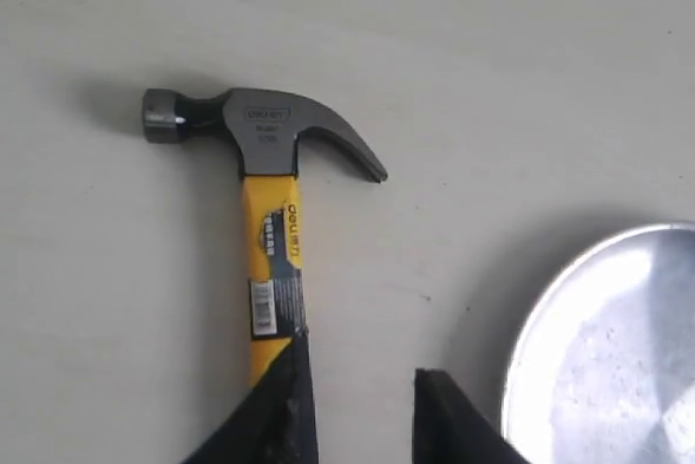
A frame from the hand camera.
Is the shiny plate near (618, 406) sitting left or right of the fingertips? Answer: Looks like right.
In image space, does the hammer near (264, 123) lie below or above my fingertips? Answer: In the picture, the hammer near (264, 123) is above the fingertips.
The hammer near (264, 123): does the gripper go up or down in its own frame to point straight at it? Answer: For pointing at the hammer near (264, 123), the required vertical shift in the gripper's frame is up.
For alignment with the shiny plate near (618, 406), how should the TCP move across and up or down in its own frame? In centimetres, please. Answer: Aligning the claw with the shiny plate near (618, 406) in the end effector's frame takes 13.9 centimetres to the right and 11.3 centimetres down.
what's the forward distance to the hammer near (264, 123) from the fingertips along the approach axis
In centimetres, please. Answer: 15.6 centimetres more.
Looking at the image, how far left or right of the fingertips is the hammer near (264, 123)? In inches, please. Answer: 1.6 inches to the left to line up with the hammer near (264, 123).
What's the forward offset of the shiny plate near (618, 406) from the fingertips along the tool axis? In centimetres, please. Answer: 16.5 centimetres ahead.
